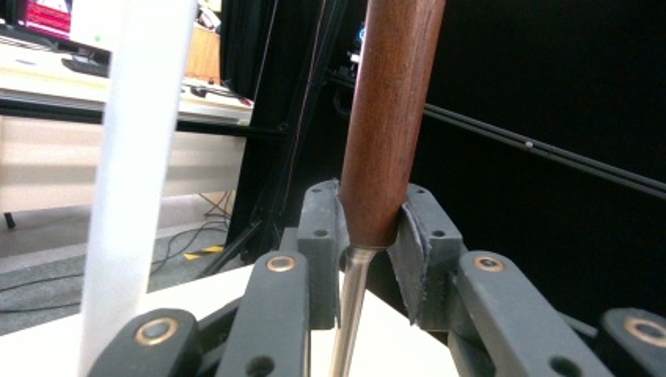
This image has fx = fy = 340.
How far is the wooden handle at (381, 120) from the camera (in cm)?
8.8
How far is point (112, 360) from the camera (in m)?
0.050
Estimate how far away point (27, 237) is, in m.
1.397
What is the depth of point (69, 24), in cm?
126.7
